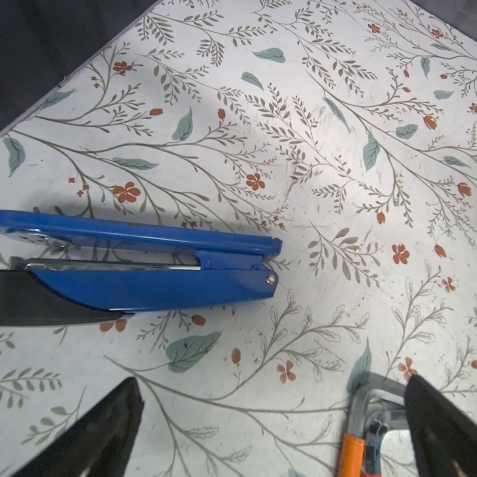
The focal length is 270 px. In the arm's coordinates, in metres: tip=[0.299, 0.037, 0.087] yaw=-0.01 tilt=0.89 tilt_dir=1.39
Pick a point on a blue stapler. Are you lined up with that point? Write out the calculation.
Blue stapler: at (133, 268)
Where the gripper would land if it went straight down: (243, 380)
Offset right in the picture: about -0.066 m
Offset up in the picture: about 0.053 m
Picture right, in the arm's axes = (cos(yaw), sin(yaw)) = (cos(-0.01), sin(-0.01)) = (1.000, -0.010)
Picture up, in the arm's axes = (-sin(yaw), cos(yaw)) = (0.010, 1.000)
Move = offset right * picture right + offset up * picture up = -0.066 * (1.000, -0.010) + 0.053 * (0.010, 1.000) = (-0.065, 0.054) m
Target = tip + move = (0.299, 0.037) + (-0.065, 0.054) = (0.234, 0.091) m
Distance to move = sqrt((-0.065)^2 + 0.054^2) = 0.085 m
Lined up (within 0.02 m)? 0.085 >= 0.02, so no
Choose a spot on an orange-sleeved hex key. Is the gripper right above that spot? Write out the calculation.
Orange-sleeved hex key: at (351, 454)
Where the gripper would land if it went straight down: (243, 380)
Offset right in the picture: about 0.062 m
Offset up in the picture: about -0.037 m
Picture right, in the arm's axes = (cos(yaw), sin(yaw)) = (cos(-0.01), sin(-0.01)) = (1.000, -0.010)
Picture up, in the arm's axes = (-sin(yaw), cos(yaw)) = (0.010, 1.000)
Move = offset right * picture right + offset up * picture up = 0.062 * (1.000, -0.010) + (-0.037) * (0.010, 1.000) = (0.062, -0.038) m
Target = tip + move = (0.299, 0.037) + (0.062, -0.038) = (0.361, -0.001) m
Distance to move = sqrt(0.062^2 + (-0.038)^2) = 0.073 m
Lined up (within 0.02 m)? 0.073 >= 0.02, so no
